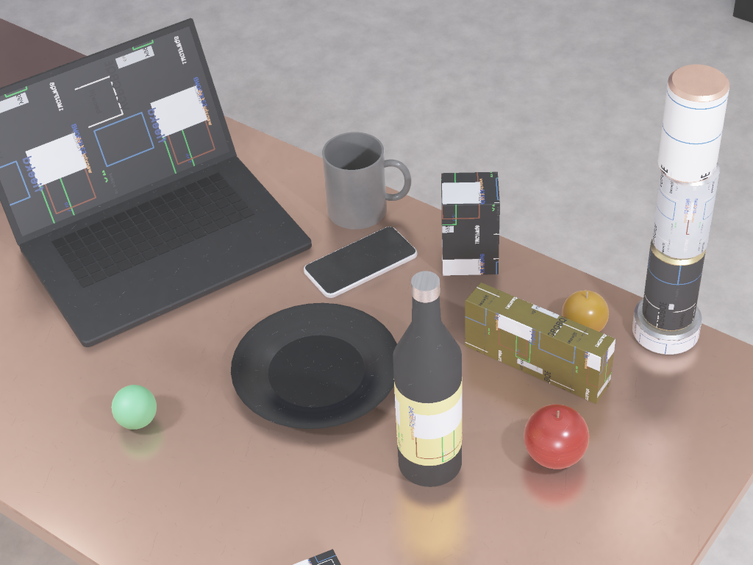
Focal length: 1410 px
> what's the real distance the bottle near <428, 391> to the laptop near <133, 185>
69 cm
> Can you measure the phone near <359, 262> to the box near <470, 223>?
17 cm
> what depth is the laptop near <133, 185> at
202 cm
> Please verify whether the lens is less than 310 cm from the phone near <359, 262>.
yes
> Which of the box near <470, 223> and the surface at <535, 246> is the camera farther from?
the surface at <535, 246>
> What distance is the bottle near <428, 391> from the camera at?
153 cm
> Give me the range from the camera to the surface at <161, 304>.
187 cm
